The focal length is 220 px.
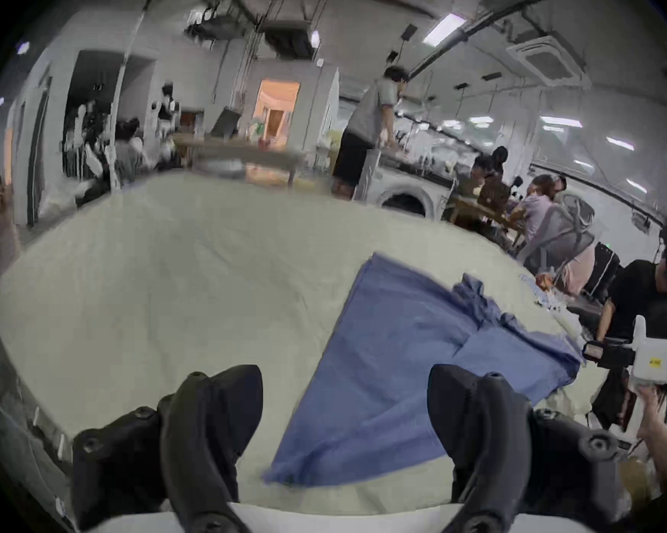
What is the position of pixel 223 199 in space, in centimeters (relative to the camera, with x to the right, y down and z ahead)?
(-37.9, -22.9, 66.9)

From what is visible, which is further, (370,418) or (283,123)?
(283,123)

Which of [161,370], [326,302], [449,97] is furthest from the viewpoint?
[449,97]

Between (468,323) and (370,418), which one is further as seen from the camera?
(468,323)

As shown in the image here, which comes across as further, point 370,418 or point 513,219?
point 513,219

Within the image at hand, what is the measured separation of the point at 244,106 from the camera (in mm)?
4538

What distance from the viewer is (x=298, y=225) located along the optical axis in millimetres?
603

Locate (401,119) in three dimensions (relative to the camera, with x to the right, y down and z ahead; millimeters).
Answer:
(2430, -5363, 6477)

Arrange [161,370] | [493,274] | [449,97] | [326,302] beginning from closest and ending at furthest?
[161,370]
[326,302]
[493,274]
[449,97]

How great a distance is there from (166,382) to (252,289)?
0.638ft

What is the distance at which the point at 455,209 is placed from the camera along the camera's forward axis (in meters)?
1.461

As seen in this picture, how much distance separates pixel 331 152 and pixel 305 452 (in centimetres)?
667.2

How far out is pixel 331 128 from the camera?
20.719ft

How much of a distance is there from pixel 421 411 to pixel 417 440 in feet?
0.127

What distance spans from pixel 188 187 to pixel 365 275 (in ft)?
2.580

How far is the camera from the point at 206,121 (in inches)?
160.95

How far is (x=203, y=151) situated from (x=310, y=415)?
1535 millimetres

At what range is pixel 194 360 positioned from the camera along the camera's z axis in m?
0.208

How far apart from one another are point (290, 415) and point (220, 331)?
0.140 m

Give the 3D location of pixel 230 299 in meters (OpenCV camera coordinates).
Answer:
(-0.156, 0.050, 0.306)

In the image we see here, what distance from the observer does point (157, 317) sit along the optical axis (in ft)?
0.769

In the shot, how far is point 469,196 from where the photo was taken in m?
1.518

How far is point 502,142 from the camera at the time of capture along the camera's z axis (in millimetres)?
4530
